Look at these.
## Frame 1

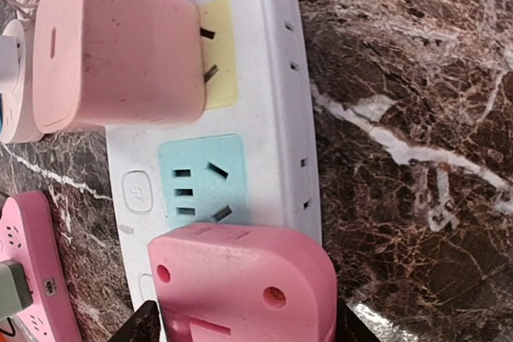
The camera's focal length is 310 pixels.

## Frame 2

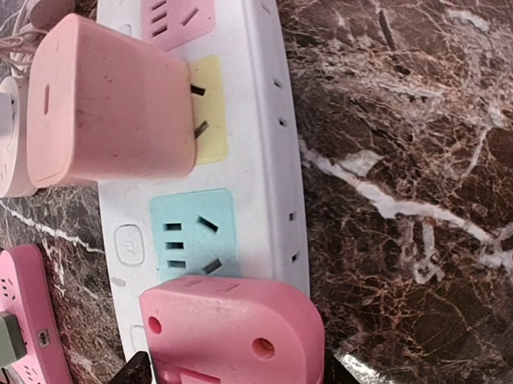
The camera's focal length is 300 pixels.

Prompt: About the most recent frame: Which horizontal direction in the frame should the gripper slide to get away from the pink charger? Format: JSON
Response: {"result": "right"}

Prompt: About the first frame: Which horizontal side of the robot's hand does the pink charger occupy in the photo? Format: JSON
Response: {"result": "left"}

